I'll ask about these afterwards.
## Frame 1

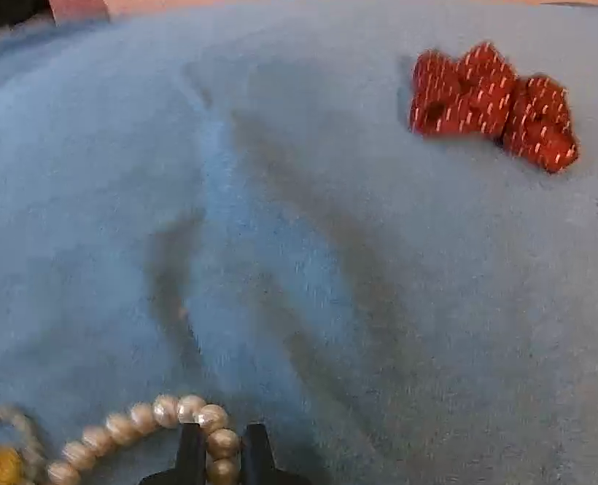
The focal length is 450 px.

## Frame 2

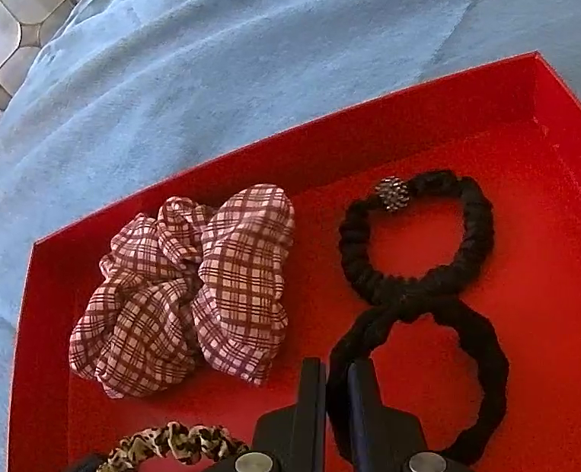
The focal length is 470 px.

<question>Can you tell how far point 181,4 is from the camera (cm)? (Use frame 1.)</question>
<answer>about 44.9 cm</answer>
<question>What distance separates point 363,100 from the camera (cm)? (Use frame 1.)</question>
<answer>about 25.5 cm</answer>
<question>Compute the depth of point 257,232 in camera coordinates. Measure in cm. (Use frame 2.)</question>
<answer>about 15.3 cm</answer>
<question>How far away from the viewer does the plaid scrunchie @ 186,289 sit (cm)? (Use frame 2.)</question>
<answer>about 16.0 cm</answer>
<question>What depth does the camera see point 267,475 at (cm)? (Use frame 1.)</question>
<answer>about 9.0 cm</answer>
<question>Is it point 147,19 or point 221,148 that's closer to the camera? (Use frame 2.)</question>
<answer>point 221,148</answer>
